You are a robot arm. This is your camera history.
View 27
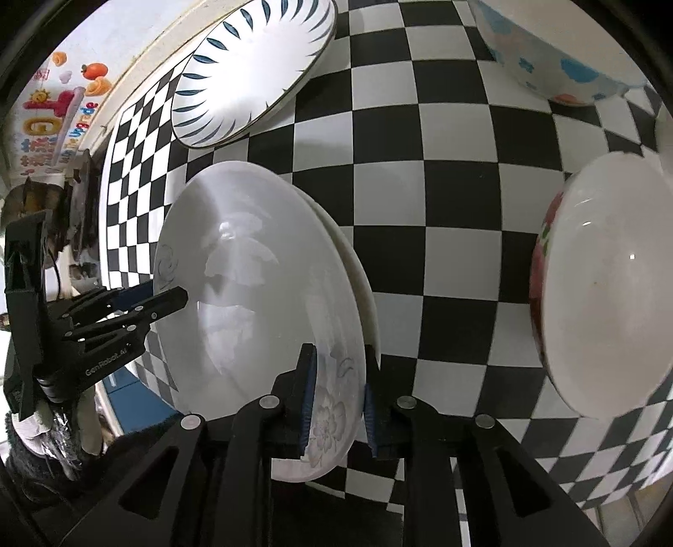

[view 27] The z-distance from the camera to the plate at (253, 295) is 18 centimeters.
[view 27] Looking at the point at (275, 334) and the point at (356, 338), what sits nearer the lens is the point at (356, 338).
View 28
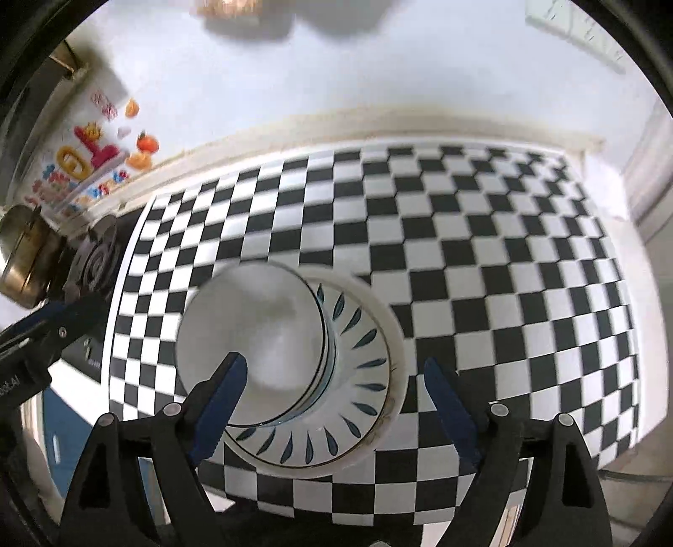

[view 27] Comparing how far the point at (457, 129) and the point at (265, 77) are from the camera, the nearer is the point at (457, 129).
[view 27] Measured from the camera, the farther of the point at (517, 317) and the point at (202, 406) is the point at (202, 406).
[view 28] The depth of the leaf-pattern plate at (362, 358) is 23 centimeters.
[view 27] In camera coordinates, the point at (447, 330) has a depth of 14 centimeters.
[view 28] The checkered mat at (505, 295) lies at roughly 25 centimeters from the camera.
